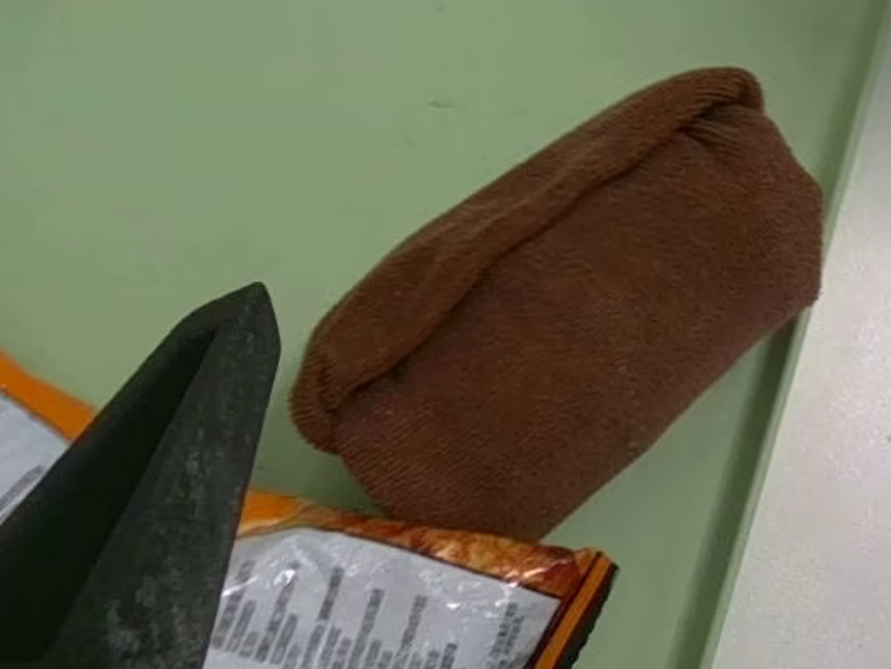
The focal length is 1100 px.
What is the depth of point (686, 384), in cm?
24.5
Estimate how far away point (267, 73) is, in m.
0.305
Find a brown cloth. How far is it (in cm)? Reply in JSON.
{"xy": [535, 333], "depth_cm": 22.9}
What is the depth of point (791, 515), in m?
0.293
